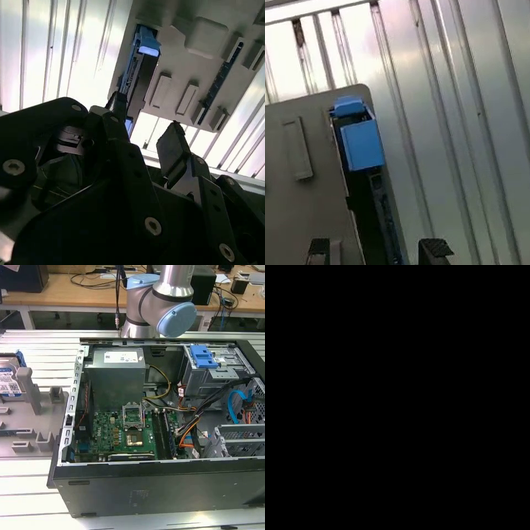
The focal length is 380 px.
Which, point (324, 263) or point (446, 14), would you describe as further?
point (446, 14)

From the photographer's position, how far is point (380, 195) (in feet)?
0.725

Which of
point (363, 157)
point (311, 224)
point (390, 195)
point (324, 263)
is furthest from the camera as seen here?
point (390, 195)

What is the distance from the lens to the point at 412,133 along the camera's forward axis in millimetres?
382

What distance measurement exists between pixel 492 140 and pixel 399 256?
20.5cm

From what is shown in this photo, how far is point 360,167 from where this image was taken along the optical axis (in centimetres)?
21.4

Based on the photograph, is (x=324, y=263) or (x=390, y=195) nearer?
(x=324, y=263)

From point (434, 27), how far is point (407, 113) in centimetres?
9.2

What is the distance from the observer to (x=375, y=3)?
1.232ft

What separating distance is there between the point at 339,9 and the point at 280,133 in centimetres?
13.7

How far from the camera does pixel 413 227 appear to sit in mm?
382

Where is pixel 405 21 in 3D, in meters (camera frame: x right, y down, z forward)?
(0.007, -0.112, 0.378)

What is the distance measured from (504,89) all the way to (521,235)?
148 mm

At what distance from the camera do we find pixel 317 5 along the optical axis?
362mm

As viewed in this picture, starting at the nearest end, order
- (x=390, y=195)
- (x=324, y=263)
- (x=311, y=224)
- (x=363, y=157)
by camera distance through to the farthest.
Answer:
(x=324, y=263) → (x=363, y=157) → (x=311, y=224) → (x=390, y=195)

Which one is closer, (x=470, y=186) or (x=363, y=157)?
(x=363, y=157)

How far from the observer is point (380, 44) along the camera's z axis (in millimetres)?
376

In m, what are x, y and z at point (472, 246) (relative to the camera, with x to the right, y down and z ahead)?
(0.074, 0.114, 0.398)

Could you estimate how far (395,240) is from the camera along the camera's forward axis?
22.4 cm

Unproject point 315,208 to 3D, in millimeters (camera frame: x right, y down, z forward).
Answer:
(-79, 72, 358)

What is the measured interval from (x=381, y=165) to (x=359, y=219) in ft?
0.112

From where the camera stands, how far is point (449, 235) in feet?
1.279

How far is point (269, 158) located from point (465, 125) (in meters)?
0.196
